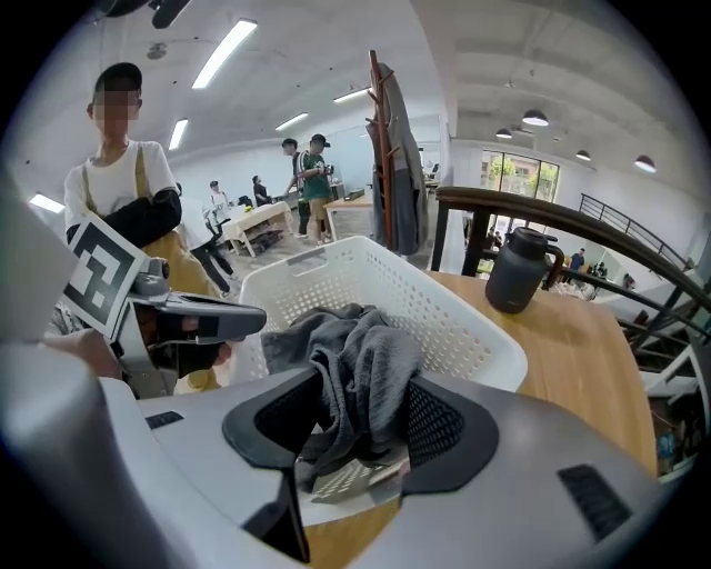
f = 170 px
Prompt: What's the distance to the surface at x=241, y=165 from the camera position? [mm] Roughly is fine. Tell me briefly.
Response: Roughly 3438 mm from the viewpoint.

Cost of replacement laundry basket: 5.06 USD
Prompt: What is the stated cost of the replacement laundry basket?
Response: The stated cost is 5.06 USD.

Prompt: i need the depth for the surface at x=418, y=270
[mm] Roughly is fine. Tell me briefly.
Response: Roughly 221 mm from the viewpoint.

Prompt: Pick the nearer of the coat rack near x=390, y=155 and the surface at x=359, y=226. Tell me briefly.
Response: Going with the coat rack near x=390, y=155.

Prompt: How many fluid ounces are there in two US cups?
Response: 16 US fluid ounces

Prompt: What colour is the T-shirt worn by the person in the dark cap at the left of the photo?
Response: White

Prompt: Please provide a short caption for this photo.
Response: Gripper holding cloth over a perforated basket

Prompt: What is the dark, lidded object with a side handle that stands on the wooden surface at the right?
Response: It is a jug that resembles an insulated flask.

